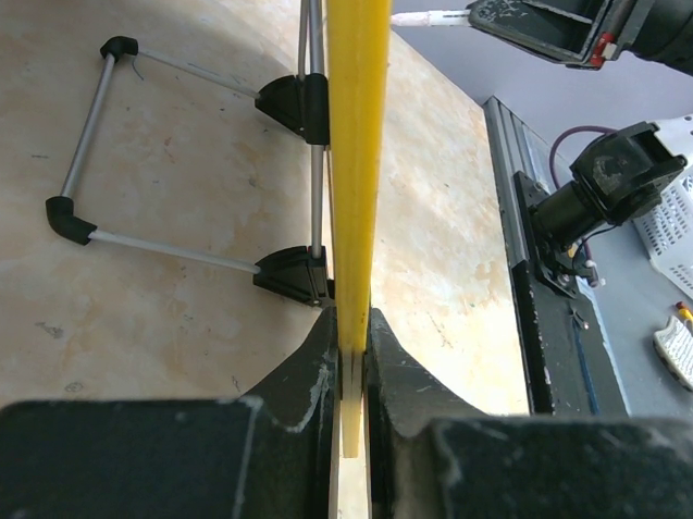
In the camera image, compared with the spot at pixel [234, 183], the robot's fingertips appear lower.
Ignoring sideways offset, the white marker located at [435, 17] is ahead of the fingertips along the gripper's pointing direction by 250 mm.
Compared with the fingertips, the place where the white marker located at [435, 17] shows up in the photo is higher.
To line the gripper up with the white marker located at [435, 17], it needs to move 56 mm right.
